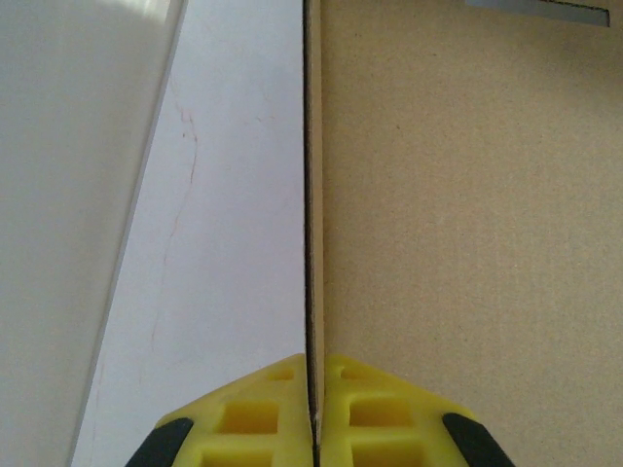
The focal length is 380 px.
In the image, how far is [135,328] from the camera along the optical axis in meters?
0.336

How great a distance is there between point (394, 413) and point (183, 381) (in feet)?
0.870

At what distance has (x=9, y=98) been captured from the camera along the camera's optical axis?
28.6 centimetres

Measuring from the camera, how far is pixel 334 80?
0.172 metres

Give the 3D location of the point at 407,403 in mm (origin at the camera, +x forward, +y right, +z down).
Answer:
(69, 17, 31)

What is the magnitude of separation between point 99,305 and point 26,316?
0.201ft

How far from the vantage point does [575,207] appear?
171 mm

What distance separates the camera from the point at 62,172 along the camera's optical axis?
328 mm

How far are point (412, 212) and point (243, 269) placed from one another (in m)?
0.144

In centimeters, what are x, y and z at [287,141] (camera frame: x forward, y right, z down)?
(26.0, -1.7, -6.2)

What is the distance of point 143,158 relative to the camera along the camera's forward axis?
0.358 m

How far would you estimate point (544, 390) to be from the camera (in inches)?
6.25

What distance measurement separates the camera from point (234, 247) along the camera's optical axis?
0.279m

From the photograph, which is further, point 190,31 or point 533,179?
point 190,31

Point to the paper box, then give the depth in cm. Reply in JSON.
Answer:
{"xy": [467, 243], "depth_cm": 16.7}

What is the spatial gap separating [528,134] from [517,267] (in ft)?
0.203

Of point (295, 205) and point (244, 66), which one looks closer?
point (295, 205)

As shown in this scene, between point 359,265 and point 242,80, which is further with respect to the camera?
point 242,80
